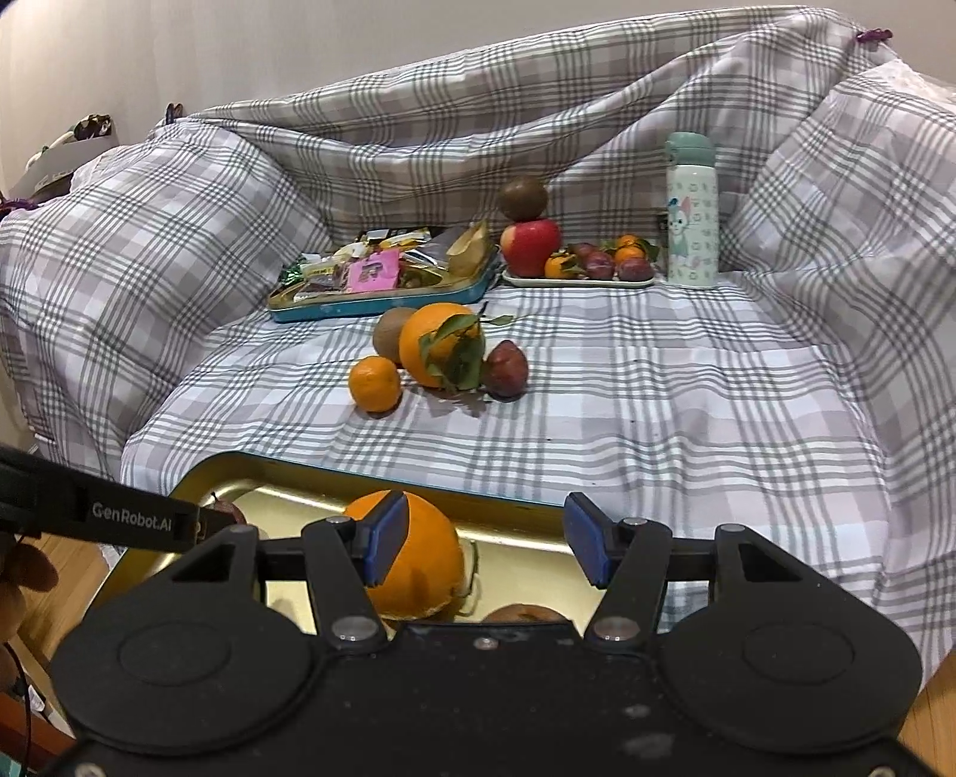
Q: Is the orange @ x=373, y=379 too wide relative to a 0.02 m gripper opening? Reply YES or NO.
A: YES
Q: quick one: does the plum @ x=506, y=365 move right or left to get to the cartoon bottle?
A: right
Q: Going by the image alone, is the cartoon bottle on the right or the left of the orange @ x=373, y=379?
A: right
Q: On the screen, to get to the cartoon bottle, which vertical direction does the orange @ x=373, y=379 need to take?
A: up
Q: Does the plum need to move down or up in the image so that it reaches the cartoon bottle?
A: up
